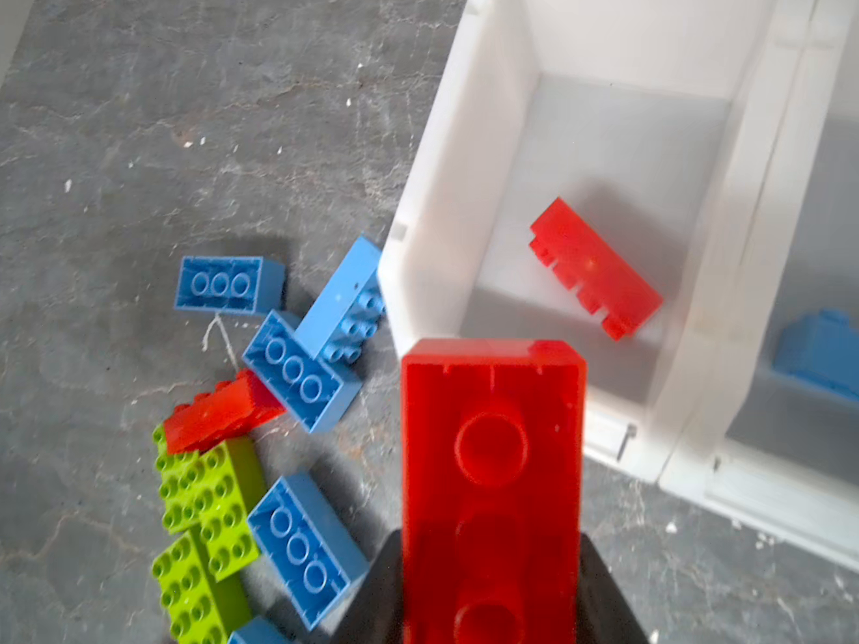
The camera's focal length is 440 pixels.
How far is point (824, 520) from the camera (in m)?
0.147
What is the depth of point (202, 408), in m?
0.243
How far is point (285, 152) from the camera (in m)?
0.294
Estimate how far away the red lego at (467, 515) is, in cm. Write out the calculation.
Real size ≈ 2.9 cm
Edge pixels: (403, 515), (579, 515)
Size in pixels = 579 − 403 = 176 px
Depth = focal length × real size / size in pixels = 440 × 2.9 / 176 = 7.2 cm
